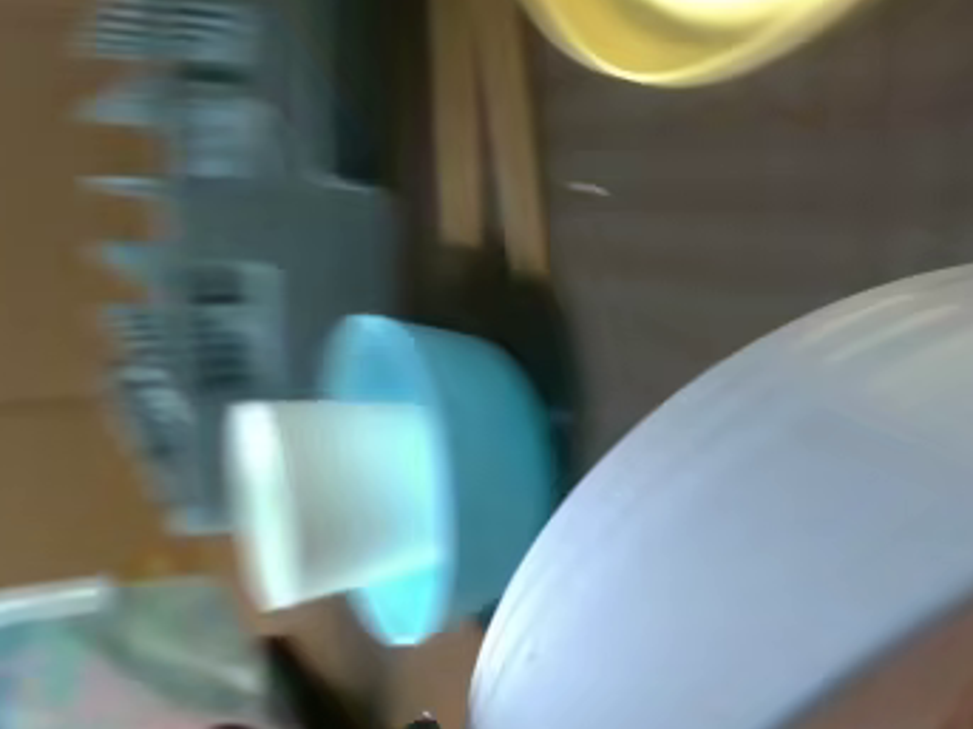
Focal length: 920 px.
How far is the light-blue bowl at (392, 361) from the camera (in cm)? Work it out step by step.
Physical span ≈ 9.5 cm
Edge pixels: (426, 326), (463, 613)
Span in pixels = √((463 - 426)² + (613 - 326)²) = 289 px
Distance = focal length · physical span / span in pixels = 920 · 9.5 / 289 = 30.2 cm
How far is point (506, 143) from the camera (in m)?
0.314
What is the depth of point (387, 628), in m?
0.325
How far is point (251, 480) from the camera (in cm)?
35.8
